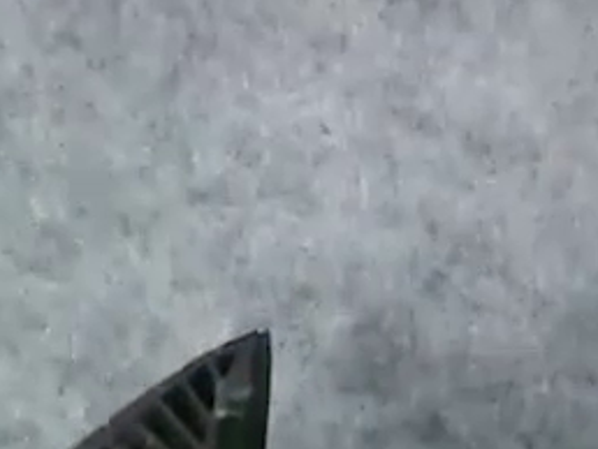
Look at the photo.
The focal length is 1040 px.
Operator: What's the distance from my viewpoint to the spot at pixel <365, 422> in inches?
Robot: about 6 in
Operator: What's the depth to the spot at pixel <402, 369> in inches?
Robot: about 6 in
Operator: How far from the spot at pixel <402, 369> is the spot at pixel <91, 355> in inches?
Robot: about 2 in
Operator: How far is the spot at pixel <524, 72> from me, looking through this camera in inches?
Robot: about 7 in
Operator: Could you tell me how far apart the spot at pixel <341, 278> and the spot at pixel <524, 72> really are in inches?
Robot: about 2 in
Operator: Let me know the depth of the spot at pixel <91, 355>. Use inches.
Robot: about 7 in
